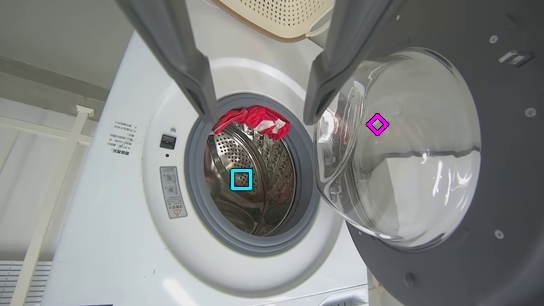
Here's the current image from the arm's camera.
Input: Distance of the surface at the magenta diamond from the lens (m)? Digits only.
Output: 0.286
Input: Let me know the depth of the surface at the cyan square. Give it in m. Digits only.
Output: 0.783
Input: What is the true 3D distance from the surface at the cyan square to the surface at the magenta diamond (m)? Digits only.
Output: 0.573
